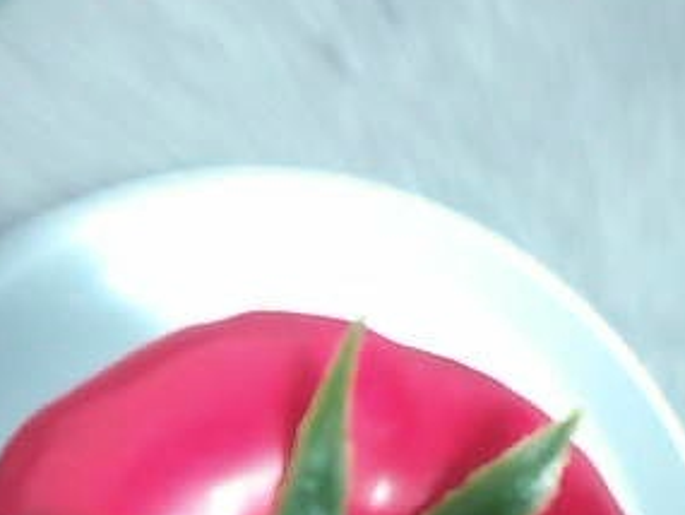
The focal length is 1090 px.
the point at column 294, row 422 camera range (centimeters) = 10.8
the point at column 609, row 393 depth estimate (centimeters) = 25.0
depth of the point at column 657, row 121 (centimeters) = 30.3
